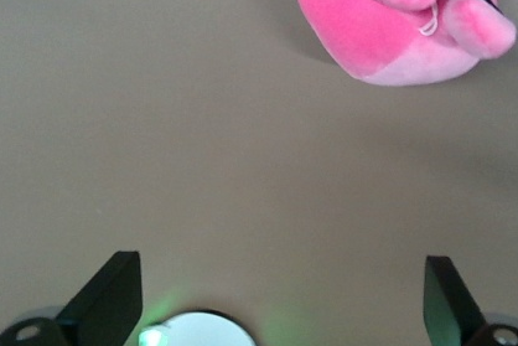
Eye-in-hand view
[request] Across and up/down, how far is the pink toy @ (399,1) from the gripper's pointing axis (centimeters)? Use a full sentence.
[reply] In the tool frame, pointing the fingers straight at the pink toy @ (399,1) calls for a shift of 6.6 centimeters to the right and 11.4 centimeters up.
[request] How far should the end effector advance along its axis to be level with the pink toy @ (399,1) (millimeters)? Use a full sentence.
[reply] Projected onto the approach axis, the distance from the fingertips to the pink toy @ (399,1) comes to 156 millimeters.
